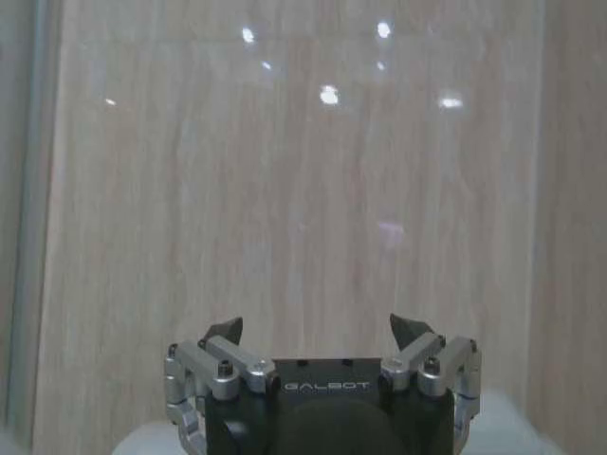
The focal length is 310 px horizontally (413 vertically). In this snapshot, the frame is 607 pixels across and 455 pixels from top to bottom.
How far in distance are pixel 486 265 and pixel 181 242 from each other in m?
0.622

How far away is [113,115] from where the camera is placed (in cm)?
75.0

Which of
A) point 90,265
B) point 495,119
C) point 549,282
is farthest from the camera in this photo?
point 90,265

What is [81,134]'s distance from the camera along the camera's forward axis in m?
0.774

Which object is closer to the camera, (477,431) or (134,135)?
(477,431)

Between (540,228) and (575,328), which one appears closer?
(575,328)

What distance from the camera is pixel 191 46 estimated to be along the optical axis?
2.291 ft

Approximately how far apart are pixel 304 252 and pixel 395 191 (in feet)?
0.655

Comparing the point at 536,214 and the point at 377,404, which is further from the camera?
the point at 536,214

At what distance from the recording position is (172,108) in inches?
27.94

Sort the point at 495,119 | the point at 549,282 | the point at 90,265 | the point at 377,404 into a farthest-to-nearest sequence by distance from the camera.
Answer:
the point at 90,265
the point at 495,119
the point at 549,282
the point at 377,404

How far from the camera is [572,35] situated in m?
0.467

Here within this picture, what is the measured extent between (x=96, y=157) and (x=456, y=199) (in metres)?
0.824

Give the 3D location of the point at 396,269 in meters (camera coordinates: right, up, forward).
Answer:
(0.172, -0.052, 0.595)

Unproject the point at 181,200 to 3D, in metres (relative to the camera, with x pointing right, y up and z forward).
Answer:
(-0.284, 0.056, 0.701)

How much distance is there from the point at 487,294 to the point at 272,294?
405 mm

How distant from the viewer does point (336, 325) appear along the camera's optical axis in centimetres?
61.6

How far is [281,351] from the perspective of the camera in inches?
25.11

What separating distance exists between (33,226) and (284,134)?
65.8cm

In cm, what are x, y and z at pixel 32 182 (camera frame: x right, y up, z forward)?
(-67.8, 9.4, 76.3)

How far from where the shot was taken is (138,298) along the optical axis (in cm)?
71.5

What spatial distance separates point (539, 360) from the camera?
501 millimetres

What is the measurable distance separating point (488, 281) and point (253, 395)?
55.0cm
